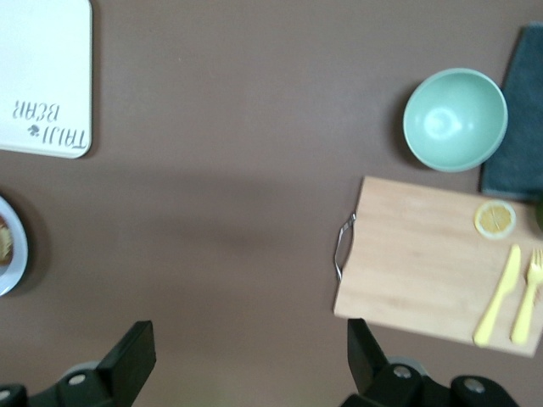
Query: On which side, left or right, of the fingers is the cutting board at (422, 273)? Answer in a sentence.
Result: Compared with the jaws, the cutting board at (422, 273) is off to the right.
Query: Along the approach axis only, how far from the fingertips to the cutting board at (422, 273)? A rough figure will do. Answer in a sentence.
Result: Along the gripper's pointing direction, the cutting board at (422, 273) lies ahead of the fingertips by 34 centimeters.
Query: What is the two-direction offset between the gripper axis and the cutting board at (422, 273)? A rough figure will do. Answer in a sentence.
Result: Aligning the claw with the cutting board at (422, 273) in gripper coordinates takes 25 centimeters right and 9 centimeters down.
